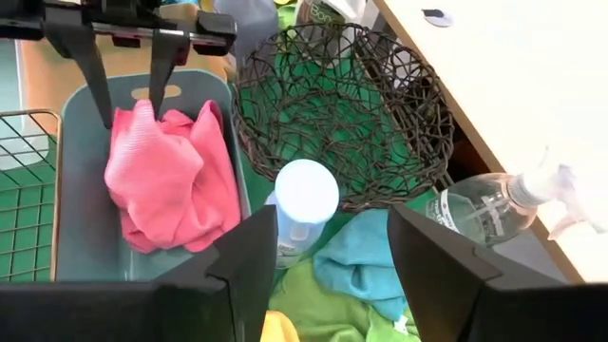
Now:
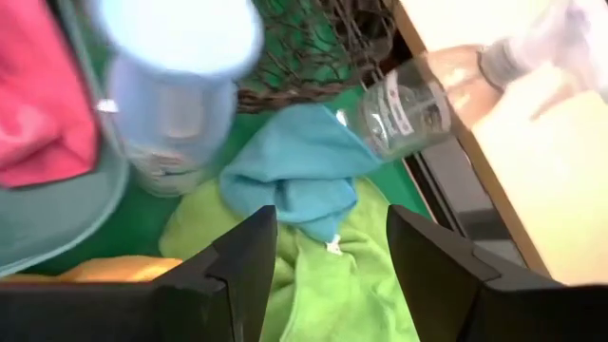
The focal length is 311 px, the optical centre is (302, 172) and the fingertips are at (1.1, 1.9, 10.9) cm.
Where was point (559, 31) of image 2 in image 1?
[555, 177]
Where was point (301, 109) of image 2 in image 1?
[374, 213]
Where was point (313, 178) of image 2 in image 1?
[383, 265]
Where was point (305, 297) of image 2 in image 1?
out of view
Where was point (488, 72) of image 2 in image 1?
[514, 198]
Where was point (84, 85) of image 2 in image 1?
[238, 195]
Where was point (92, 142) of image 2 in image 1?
[235, 225]
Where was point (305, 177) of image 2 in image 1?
[377, 264]
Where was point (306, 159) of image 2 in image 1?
[378, 250]
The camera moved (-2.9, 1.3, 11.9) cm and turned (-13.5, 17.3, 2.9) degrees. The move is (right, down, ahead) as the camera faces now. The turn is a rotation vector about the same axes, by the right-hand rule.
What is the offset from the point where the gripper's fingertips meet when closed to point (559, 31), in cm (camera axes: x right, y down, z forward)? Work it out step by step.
In image 1: (555, 177)
Lens distortion: small
Corrected for the turn = (555, 177) rotated by (13.5, -17.3, -2.9) degrees = (429, 99)
Shift in x = 429 - 559 = -130 px
Pixels from centre = 429 - 302 = 127 px
Depth = (focal length · move right - pixels from centre · move ahead) / shift = (311 · (-2.9) - 127 · 11.9) / (-130) = (-901.9 - 1511.3) / (-130) = -2413.2 / (-130) = 18.6 cm
Right of the camera ≈ 15.6 cm
Down from the camera ≈ -8.5 cm
Offset = (right, down, depth) - fingertips = (15.6, -8.5, 18.6) - (1.1, 1.9, 10.9) = (14.5, -10.4, 7.7) cm
Between the fingers? no
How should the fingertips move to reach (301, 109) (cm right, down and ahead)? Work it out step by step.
In image 1: (374, 213)
Lens distortion: small
Corrected for the turn = (374, 213) rotated by (13.5, -17.3, -2.9) degrees = (278, 138)
Shift in y = 138 - 109 = 29 px
Pixels from centre = 138 - 172 = -34 px
Depth = (focal length · move down - pixels from centre · move ahead) / shift = (311 · 1.3 - (-34) · 11.9) / 29 = (404.3 - (-404.6)) / 29 = 808.9 / 29 = 27.9 cm
Right of the camera = (x - centre x) · depth / focal length = (301 - 302) · 27.9 / 311 = -0.1 cm
Down from the camera = (y - centre y) · depth / focal length = (109 - 172) · 27.9 / 311 = -5.7 cm
Offset = (right, down, depth) - fingertips = (-0.1, -5.7, 27.9) - (1.1, 1.9, 10.9) = (-1.2, -7.6, 17.0) cm
Between the fingers? no
